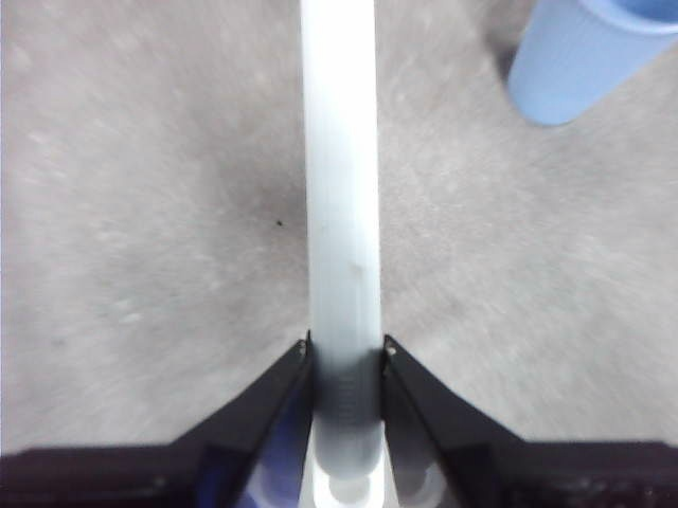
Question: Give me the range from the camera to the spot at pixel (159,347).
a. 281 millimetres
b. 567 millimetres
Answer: a. 281 millimetres

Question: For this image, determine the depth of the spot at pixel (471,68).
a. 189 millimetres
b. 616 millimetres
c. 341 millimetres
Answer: c. 341 millimetres

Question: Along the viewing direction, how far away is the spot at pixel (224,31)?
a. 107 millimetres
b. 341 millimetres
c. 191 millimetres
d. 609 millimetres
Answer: b. 341 millimetres

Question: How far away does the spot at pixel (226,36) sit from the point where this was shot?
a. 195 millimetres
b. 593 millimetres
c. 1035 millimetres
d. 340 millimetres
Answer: d. 340 millimetres

